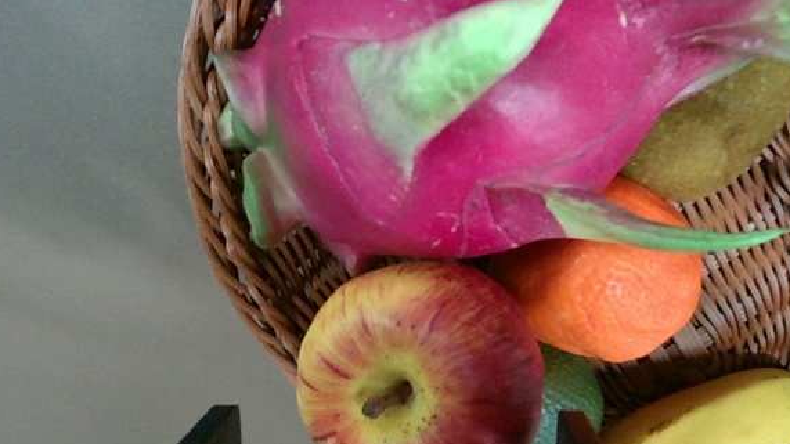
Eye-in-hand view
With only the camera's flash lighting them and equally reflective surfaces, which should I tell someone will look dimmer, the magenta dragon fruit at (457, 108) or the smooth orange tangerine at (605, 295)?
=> The smooth orange tangerine.
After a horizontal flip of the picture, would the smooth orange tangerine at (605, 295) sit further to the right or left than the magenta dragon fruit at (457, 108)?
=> Left.
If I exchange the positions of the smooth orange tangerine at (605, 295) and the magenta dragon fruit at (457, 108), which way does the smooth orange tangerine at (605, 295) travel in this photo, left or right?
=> Left.
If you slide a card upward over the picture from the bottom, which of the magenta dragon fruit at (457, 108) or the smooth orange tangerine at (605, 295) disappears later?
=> The magenta dragon fruit.
